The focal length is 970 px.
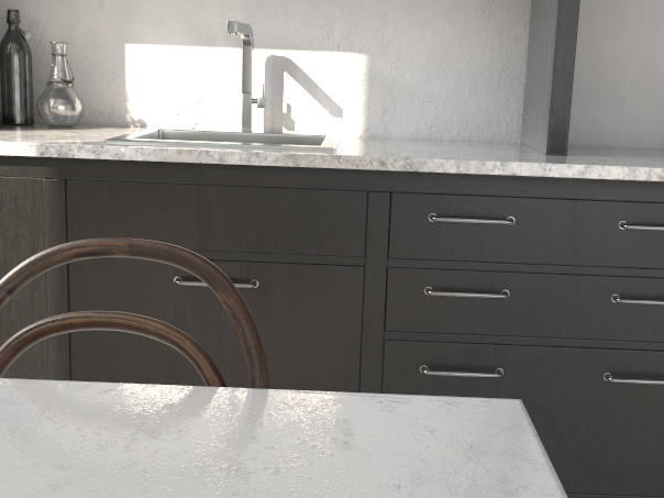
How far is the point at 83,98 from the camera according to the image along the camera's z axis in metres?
2.77

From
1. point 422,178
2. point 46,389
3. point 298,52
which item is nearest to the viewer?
point 46,389

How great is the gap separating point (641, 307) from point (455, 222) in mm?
472

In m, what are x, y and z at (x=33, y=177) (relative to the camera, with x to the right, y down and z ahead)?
(-0.66, -0.16, 2.19)

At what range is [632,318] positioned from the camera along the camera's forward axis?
2.20 metres

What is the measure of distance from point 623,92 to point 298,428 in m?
2.03

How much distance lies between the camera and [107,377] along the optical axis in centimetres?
227

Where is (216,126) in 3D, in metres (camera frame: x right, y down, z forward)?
(-0.33, -0.34, 2.77)

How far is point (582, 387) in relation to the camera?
2236 millimetres

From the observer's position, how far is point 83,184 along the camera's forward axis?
2.19 m

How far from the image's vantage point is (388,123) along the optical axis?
9.02 ft

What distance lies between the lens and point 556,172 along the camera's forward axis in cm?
212

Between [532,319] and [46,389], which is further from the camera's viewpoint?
[532,319]

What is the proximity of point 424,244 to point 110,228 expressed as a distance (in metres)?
0.71

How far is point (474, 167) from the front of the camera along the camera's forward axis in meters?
2.12

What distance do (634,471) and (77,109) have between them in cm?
169

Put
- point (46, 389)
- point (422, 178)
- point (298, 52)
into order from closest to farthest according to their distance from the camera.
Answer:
point (46, 389) < point (422, 178) < point (298, 52)

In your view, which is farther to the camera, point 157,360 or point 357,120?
point 357,120

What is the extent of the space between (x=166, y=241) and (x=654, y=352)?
1.14 m

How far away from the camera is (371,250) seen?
7.20ft

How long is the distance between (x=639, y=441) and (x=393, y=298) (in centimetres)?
67

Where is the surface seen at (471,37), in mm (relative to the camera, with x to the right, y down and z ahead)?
(383, -579, 2699)

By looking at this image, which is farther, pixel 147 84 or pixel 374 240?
pixel 147 84
